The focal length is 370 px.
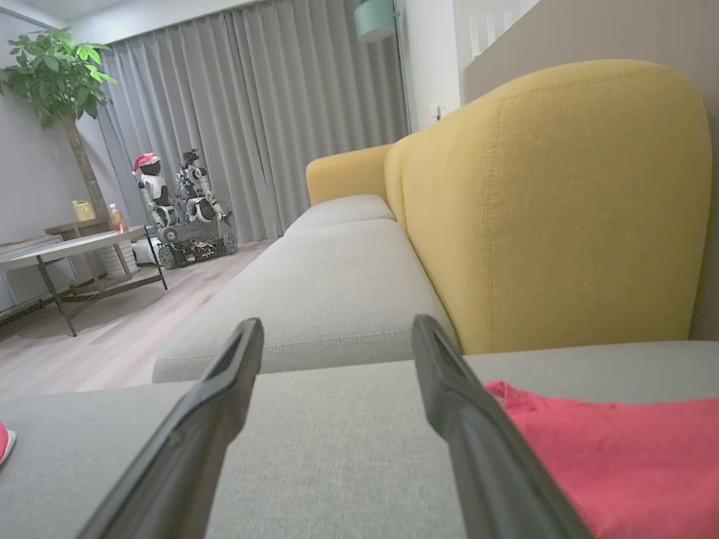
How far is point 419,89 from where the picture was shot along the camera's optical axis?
8.982ft

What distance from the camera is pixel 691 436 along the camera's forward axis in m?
0.221

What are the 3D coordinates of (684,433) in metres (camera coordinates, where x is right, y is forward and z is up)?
(0.198, 0.224, -0.099)

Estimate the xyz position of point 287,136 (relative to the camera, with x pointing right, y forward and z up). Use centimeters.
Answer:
(-68.3, 357.2, 125.6)

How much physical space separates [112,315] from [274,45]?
2.715m

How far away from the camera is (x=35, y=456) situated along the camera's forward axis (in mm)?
336

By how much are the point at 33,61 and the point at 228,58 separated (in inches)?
59.26

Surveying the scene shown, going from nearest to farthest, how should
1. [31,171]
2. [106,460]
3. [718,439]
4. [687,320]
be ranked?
[718,439] < [106,460] < [687,320] < [31,171]

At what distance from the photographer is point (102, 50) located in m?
3.394

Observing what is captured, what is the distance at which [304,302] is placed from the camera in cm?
71.1

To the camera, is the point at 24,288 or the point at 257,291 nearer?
the point at 257,291

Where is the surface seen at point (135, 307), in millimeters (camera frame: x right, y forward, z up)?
(-1387, 2175, -231)

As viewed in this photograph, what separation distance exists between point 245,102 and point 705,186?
3.678 metres

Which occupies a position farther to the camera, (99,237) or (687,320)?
(99,237)

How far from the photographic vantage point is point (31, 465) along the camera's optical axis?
0.323 metres

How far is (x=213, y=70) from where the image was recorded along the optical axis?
3443 millimetres

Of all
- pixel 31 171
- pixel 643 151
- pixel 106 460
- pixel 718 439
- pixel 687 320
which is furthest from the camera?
pixel 31 171

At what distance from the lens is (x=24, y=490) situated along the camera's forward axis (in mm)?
289

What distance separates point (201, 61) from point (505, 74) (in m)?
3.199

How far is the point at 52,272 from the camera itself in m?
2.388

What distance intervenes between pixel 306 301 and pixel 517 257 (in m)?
0.383

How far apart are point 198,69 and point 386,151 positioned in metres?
2.073

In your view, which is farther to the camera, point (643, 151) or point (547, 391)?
point (643, 151)
